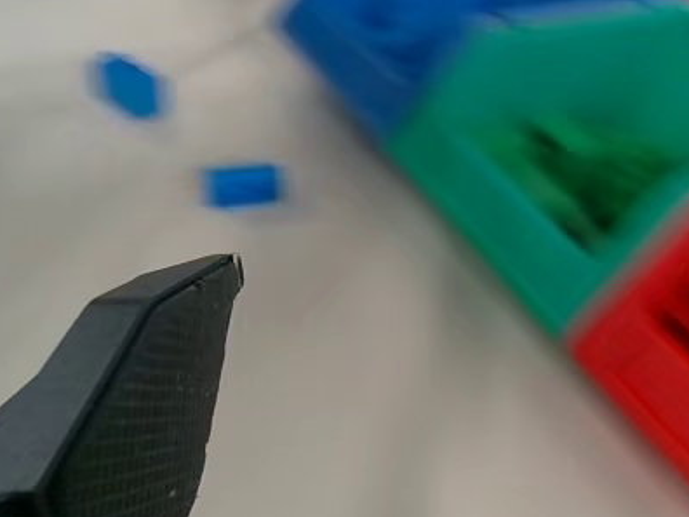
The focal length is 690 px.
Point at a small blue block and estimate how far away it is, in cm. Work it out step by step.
Location: (253, 183)
Edge pixels: (206, 189), (283, 182)
Apparent size = sqrt((283 - 206)^2 + (189 - 182)^2) = 77 px
True size: about 3.2 cm
Distance = focal length * true size / apparent size = 690 * 3.2 / 77 = 28.7 cm
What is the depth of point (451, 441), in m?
0.231
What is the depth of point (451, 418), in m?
0.237
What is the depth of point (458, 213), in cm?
28.0
